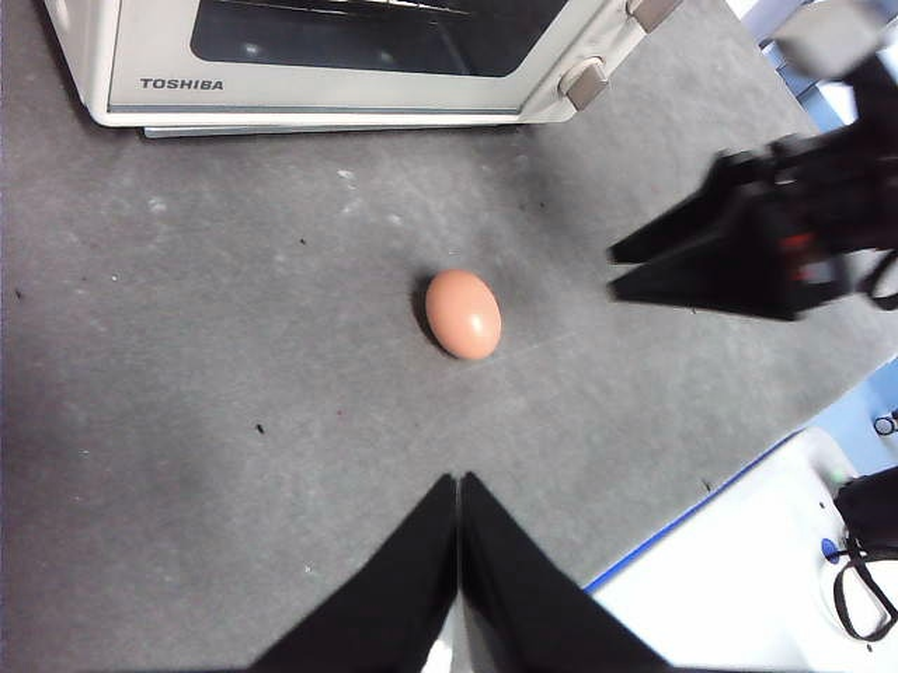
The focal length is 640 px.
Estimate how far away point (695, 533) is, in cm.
43.5
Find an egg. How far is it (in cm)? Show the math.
Pixel: (463, 313)
Edge pixels: (463, 271), (463, 359)
Size in the image = 359 − 271 = 88 px
Actual size ≈ 5.5 cm
Distance = focal length × actual size / size in the image = 640 × 5.5 / 88 = 40.0 cm
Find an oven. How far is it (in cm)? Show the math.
Pixel: (352, 94)
Edge pixels: (69, 68), (616, 68)
Size in the image = 616 − 69 = 547 px
Actual size ≈ 36.3 cm
Distance = focal length × actual size / size in the image = 640 × 36.3 / 547 = 42.5 cm
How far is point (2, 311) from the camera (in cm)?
28.4
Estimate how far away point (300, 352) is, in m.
0.349
